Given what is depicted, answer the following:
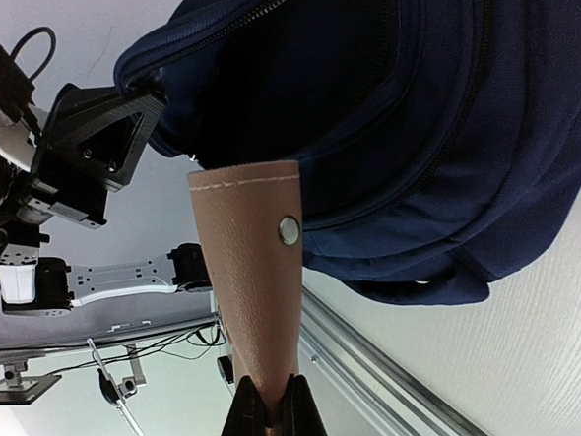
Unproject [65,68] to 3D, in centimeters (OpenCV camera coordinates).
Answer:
(-46.2, -30.9, 54.6)

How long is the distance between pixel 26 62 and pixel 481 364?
86.9 centimetres

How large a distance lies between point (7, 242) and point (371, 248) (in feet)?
1.06

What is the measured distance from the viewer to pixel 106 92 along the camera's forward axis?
0.574ft

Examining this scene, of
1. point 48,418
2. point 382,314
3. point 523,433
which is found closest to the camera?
point 523,433

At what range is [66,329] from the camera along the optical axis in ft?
2.34

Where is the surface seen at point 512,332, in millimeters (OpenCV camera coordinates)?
(173, 89, 216)

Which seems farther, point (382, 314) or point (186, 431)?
point (186, 431)

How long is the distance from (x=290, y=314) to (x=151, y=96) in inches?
5.91

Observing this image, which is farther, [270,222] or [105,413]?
[105,413]

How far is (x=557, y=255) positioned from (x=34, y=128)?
357mm

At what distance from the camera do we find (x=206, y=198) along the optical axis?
7.7 centimetres

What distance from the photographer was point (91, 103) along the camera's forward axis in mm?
173

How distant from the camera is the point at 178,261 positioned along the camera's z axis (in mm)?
593

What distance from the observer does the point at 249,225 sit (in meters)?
0.07

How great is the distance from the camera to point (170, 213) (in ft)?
2.57

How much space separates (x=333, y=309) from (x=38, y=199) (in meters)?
0.37

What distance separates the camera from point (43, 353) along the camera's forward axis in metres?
0.69

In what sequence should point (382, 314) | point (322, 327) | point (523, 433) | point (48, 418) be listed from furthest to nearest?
point (48, 418) > point (322, 327) > point (382, 314) > point (523, 433)

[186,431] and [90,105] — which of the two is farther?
[186,431]

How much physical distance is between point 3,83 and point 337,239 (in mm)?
224

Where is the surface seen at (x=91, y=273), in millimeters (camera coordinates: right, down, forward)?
(-341, 95, 508)

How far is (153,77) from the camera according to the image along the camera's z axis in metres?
0.17
